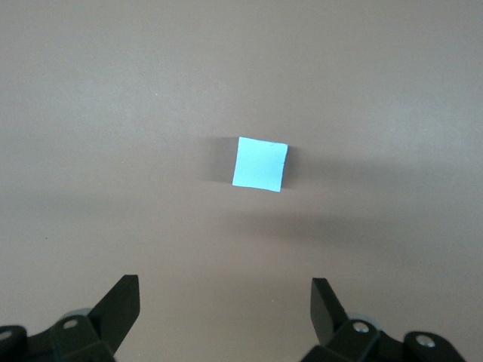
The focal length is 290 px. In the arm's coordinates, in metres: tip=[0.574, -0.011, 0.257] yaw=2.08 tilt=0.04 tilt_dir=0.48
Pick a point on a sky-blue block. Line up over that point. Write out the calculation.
Sky-blue block: pixel (260, 158)
Going straight down, the gripper lands at: (236, 205)
Gap right in the picture ≈ 0.031 m
Gap up in the picture ≈ 0.068 m
Picture right, in the arm's axes = (cos(yaw), sin(yaw)) = (cos(2.08), sin(2.08)) = (-0.487, 0.873)
Picture up, in the arm's axes = (-sin(yaw), cos(yaw)) = (-0.873, -0.487)
Move = gap right · picture right + gap up · picture up = 0.031 · (-0.487, 0.873) + 0.068 · (-0.873, -0.487) = (-0.074, -0.006) m
Target = tip + move = (0.574, -0.011) + (-0.074, -0.006) = (0.500, -0.017) m
Distance to move = √((-0.074)² + (-0.006)²) = 0.074 m
Lined up already (within 0.02 m)? 0.074 ≥ 0.02, so no
